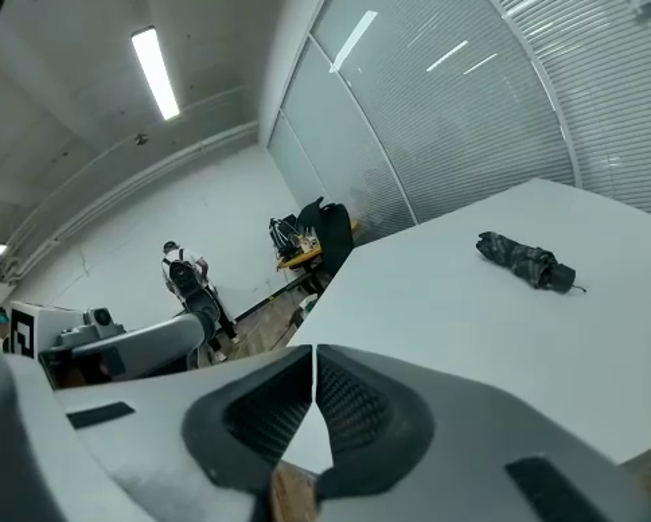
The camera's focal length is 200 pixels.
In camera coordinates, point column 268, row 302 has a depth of 3.23 m.
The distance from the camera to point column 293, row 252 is 1.88 m.
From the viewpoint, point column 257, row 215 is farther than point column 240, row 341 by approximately 0.53 m.
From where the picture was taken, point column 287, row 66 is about 1.41 m away.
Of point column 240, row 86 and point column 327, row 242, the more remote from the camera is point column 240, row 86.
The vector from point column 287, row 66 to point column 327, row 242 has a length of 1.75 m.
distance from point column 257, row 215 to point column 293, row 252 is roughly 1.48 m
